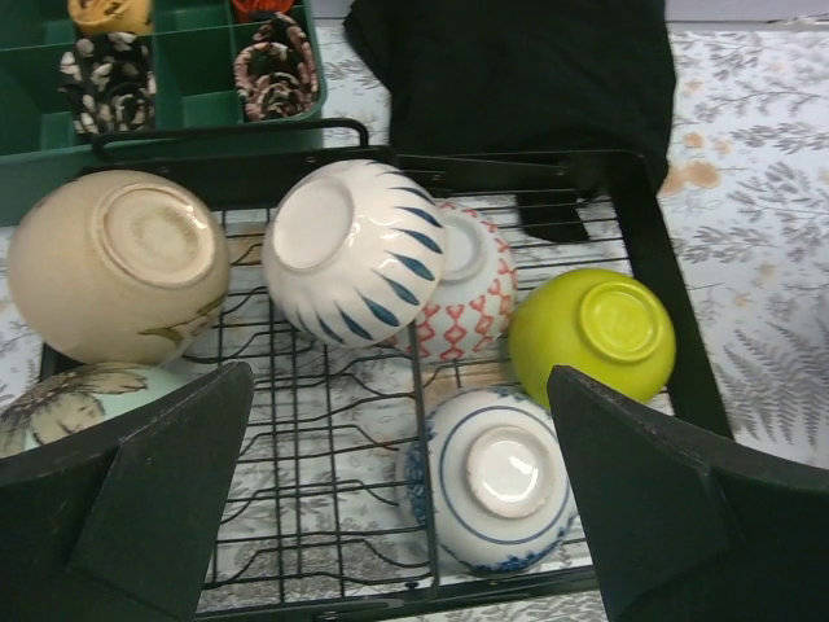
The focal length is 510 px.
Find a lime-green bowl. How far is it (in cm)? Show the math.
Position in the image: (591, 320)
Edge pixels: (508, 341), (673, 332)
Span in pixels = sqrt((673 - 508)**2 + (341 - 332)**2) = 165 px
True span ~ 10.4 cm
Depth = focal length * true span / span in pixels = 510 * 10.4 / 165 = 32.1 cm
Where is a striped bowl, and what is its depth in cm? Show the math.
Position in the image: (355, 240)
Edge pixels: (287, 319), (419, 187)
Span in pixels = sqrt((419 - 287)**2 + (319 - 187)**2) = 187 px
True span ~ 10.2 cm
Depth = focal length * true span / span in pixels = 510 * 10.2 / 187 = 27.8 cm
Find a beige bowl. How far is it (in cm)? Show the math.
Position in the image: (119, 264)
Edge pixels: (118, 171), (118, 360)
Span in pixels = 360 - 171 = 189 px
True span ~ 10.0 cm
Depth = focal length * true span / span in pixels = 510 * 10.0 / 189 = 27.0 cm
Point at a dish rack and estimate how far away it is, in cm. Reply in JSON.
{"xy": [312, 543], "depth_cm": 32.6}
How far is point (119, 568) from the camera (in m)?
0.083
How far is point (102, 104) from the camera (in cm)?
38.4
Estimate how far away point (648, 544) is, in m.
0.090
